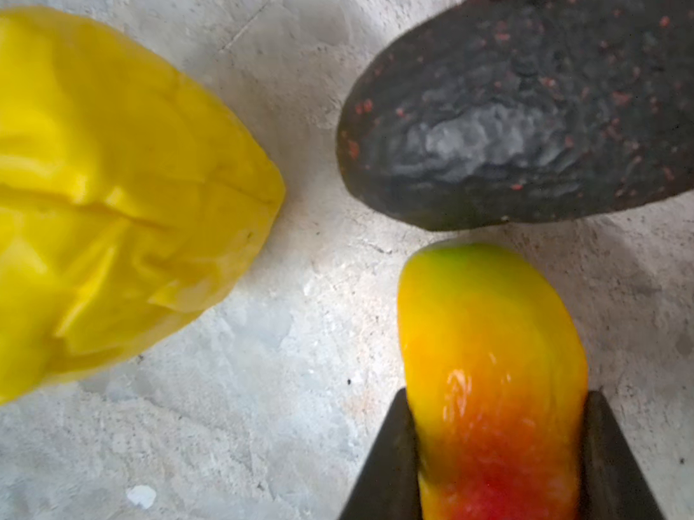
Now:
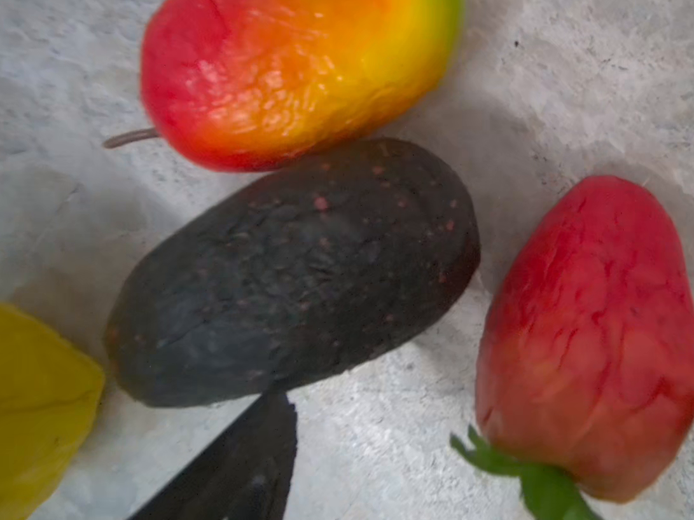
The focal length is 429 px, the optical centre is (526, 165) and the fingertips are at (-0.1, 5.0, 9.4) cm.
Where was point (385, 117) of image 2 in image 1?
out of view
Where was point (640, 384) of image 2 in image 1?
out of view
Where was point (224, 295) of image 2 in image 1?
[526, 70]
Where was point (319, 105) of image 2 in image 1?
out of view
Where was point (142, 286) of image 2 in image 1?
[412, 54]
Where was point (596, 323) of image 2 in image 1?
out of view
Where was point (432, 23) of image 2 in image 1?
out of view
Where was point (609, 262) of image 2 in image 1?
out of view
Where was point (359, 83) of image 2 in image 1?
out of view
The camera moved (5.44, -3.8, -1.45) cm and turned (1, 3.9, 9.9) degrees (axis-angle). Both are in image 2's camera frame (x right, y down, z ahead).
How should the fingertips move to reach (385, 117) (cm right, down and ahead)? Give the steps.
In image 1: out of view, so can't triangulate
Depth by eye: about 11.7 cm
Right of the camera = (x - centre x) * depth / focal length = (385 - 526) * 11.7 / 429 = -3.8 cm
Down from the camera = (y - centre y) * depth / focal length = (117 - 165) * 11.7 / 429 = -1.3 cm
From the fingertips = (right, down, depth) - fingertips = (-3.8, -1.3, 11.7) - (-0.1, 5.0, 9.4) = (-3.7, -6.3, 2.3) cm
If I closed now, would that point be between the fingertips? no
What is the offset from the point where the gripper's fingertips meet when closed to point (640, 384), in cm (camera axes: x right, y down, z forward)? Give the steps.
In image 1: out of view, so can't triangulate
Depth by eye: about 9.8 cm
Right of the camera: about 2.6 cm
Down from the camera: about 4.7 cm
From the fingertips = (right, down, depth) - fingertips = (2.6, 4.7, 9.8) - (-0.1, 5.0, 9.4) = (2.7, -0.3, 0.4) cm
If I closed now, would that point be between the fingertips? maybe
